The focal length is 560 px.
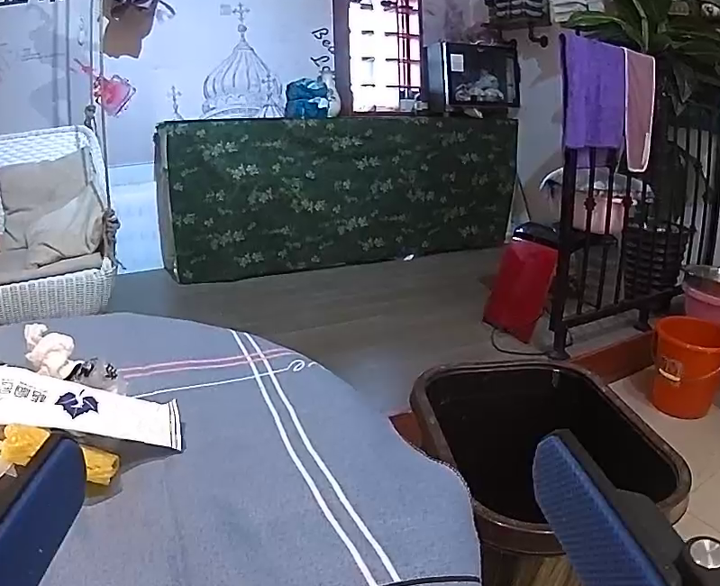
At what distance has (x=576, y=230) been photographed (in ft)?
5.240

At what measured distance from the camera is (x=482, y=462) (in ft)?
2.021

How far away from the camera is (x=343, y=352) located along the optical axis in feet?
5.619

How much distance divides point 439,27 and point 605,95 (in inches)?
72.67

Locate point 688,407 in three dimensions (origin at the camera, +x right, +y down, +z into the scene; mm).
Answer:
(1027, 353, 1491)

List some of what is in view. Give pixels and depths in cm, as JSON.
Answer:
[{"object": "dark trash bin", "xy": [487, 438], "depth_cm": 60.9}, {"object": "orange bucket", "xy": [694, 367], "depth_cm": 144.1}]

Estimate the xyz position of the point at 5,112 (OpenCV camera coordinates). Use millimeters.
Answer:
(-1644, -853, 2123)

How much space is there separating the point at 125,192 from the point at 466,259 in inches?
67.65

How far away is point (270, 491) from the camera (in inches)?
12.62

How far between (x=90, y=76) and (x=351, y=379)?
1925mm

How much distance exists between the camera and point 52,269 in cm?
137.8

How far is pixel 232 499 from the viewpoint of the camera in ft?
1.030

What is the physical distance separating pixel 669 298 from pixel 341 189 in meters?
1.513

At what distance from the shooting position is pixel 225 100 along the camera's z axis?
2.605m

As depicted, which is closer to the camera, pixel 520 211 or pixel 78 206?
pixel 78 206

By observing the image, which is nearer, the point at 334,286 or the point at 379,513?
the point at 379,513

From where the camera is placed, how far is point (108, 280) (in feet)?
4.705

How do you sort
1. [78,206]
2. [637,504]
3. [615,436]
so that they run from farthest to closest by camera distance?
[78,206] → [615,436] → [637,504]
